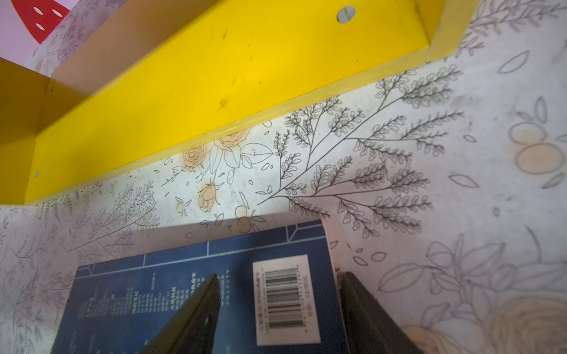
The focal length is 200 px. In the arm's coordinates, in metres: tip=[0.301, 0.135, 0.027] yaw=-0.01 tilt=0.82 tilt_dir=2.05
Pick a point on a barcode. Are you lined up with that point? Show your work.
Barcode: at (282, 285)
Where the gripper would land if lowered straight down: (279, 285)
Offset right in the picture ≈ 0.002 m
Offset up in the picture ≈ 0.000 m
Picture right, in the arm's axes = (cos(yaw), sin(yaw)) = (cos(-0.01), sin(-0.01)) = (1.000, -0.010)
Picture up, in the arm's axes = (-sin(yaw), cos(yaw)) = (0.010, 1.000)
Move = offset right · picture right + offset up · picture up = 0.002 · (1.000, -0.010) + 0.000 · (0.010, 1.000) = (0.002, 0.000) m
Goal = tip + move = (0.301, 0.135) + (0.002, 0.000) = (0.303, 0.135) m
Length of the move = √(0.002² + 0.000²) = 0.002 m
Lined up (within 0.02 m)? 0.002 < 0.02, so yes
